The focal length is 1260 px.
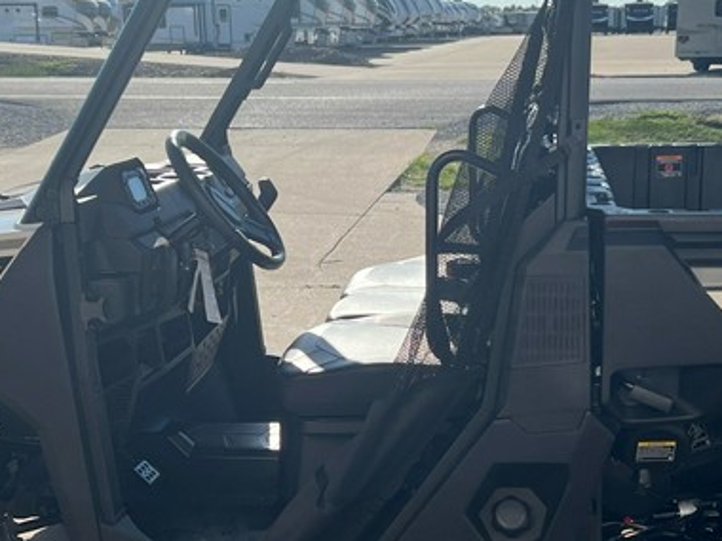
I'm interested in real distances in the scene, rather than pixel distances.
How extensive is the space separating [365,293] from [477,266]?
4.03ft

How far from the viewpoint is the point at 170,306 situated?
12.0 feet

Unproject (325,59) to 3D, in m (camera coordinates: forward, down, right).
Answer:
(40.30, -6.70, -1.09)

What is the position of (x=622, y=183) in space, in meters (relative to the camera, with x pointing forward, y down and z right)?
(4.77, -0.33, 1.00)

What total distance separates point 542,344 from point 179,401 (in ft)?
4.25

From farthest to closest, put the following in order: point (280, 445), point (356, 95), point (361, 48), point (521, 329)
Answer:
1. point (361, 48)
2. point (356, 95)
3. point (280, 445)
4. point (521, 329)

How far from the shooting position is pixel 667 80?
28.2 m

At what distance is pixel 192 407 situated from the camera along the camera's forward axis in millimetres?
3828

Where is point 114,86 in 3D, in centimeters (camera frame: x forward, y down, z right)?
(310, -44, -59)

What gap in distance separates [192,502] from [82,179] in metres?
0.94

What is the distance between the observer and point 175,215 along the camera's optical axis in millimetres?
3738

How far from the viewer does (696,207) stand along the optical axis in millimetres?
4672

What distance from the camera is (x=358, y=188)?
13429 millimetres

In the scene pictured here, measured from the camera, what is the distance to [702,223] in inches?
112

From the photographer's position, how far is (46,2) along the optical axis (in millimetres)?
48959

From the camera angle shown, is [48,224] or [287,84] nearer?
[48,224]

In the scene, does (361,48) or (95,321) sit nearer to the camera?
(95,321)

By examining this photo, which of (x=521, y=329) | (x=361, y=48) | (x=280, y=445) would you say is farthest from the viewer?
(x=361, y=48)

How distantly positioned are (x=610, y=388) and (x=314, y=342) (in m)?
0.94

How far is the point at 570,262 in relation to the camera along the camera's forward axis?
2.87 meters

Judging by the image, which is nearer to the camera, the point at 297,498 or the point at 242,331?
the point at 297,498

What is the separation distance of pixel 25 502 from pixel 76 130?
4.03 ft

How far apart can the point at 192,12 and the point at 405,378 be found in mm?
39613
